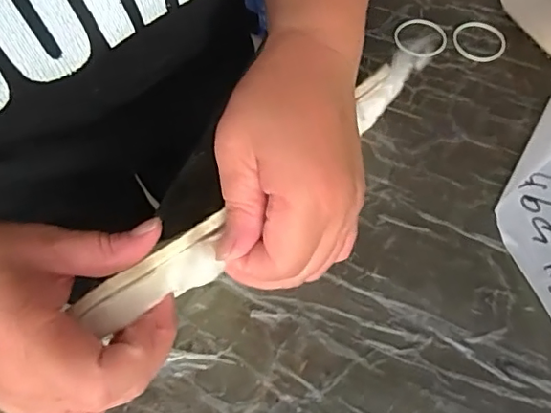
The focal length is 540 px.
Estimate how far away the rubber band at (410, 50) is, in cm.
46.1
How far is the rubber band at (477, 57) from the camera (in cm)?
45.1
